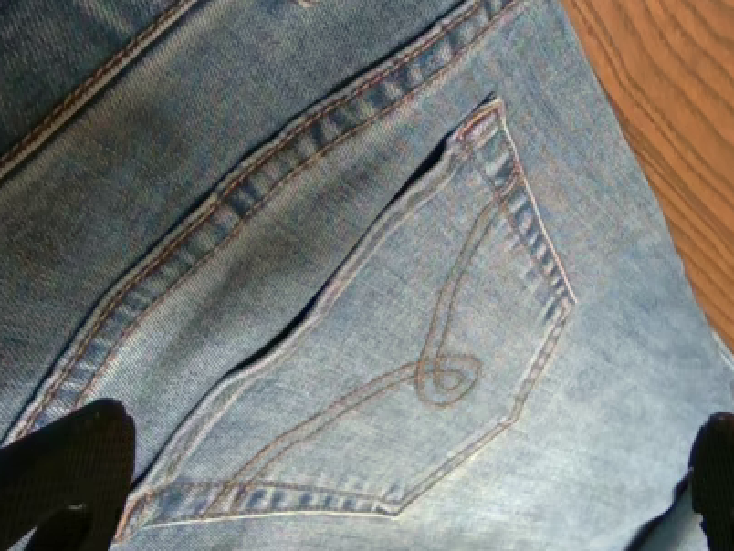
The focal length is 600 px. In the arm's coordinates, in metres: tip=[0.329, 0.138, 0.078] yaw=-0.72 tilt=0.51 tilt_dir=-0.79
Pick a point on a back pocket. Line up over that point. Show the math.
Back pocket: at (415, 349)
Where the gripper would land: (254, 211)
Offset right in the image ≈ 0.052 m
Offset up in the image ≈ -0.070 m
Image right, in the arm's axes = (cos(yaw), sin(yaw)) = (cos(-0.72), sin(-0.72)) = (0.752, -0.659)
Image up, in the arm's axes = (-sin(yaw), cos(yaw)) = (0.659, 0.752)
Move = offset right * image right + offset up * image up = 0.052 * (0.752, -0.659) + (-0.070) * (0.659, 0.752) = (-0.007, -0.087) m
New position = tip + move = (0.329, 0.138) + (-0.007, -0.087) = (0.322, 0.051) m
Distance to move = sqrt((-0.007)^2 + (-0.087)^2) = 0.087 m
Lined up before the move (within 0.02 m)? 0.087 >= 0.02, so no
